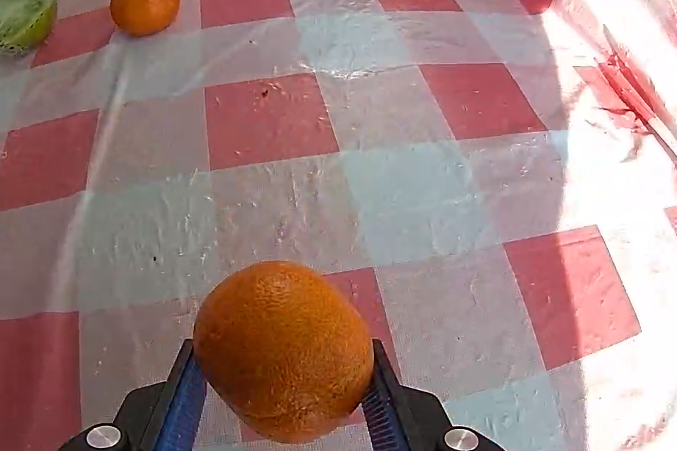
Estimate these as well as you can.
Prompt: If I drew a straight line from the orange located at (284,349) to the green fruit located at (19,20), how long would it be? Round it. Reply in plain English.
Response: A string stretched from the orange located at (284,349) to the green fruit located at (19,20) would measure 0.26 metres.

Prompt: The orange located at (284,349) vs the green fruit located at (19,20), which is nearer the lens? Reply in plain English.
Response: Out of the orange located at (284,349) and the green fruit located at (19,20), closest to the camera is the orange.

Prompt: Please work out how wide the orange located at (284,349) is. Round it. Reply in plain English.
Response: The real-world width of the orange located at (284,349) is close to 0.04 metres.

